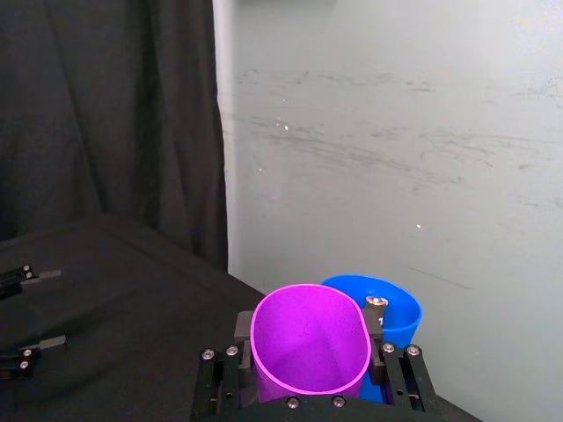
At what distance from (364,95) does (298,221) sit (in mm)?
330

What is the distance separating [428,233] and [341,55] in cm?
35.7

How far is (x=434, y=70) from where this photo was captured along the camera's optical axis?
53.2cm

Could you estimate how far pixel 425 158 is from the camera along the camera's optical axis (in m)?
0.58

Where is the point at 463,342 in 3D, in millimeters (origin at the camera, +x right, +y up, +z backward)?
(338, -242, -636)

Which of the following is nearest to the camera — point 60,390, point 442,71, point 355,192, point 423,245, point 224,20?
point 60,390

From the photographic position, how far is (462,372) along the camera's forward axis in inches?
25.84

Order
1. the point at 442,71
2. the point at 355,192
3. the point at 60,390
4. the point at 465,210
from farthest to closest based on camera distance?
the point at 355,192
the point at 465,210
the point at 442,71
the point at 60,390

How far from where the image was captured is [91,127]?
2.315ft

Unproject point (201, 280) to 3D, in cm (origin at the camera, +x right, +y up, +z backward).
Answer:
(-12.5, -10.8, -54.6)

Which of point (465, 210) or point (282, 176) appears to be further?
point (282, 176)

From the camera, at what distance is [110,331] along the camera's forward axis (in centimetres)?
44.1

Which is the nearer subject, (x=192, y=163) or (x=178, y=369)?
(x=178, y=369)

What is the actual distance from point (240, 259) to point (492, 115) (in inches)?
29.09

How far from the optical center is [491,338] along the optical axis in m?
0.60

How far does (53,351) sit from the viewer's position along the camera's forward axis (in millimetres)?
293

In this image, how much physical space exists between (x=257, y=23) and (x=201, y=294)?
57.1cm

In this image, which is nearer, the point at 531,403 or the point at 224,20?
the point at 531,403

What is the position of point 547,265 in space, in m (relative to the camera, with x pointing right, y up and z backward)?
(0.395, -0.079, -0.507)

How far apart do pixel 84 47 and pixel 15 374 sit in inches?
23.54

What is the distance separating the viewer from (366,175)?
66.6 centimetres

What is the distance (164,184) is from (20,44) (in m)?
0.38

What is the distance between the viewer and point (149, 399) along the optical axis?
1.151 feet
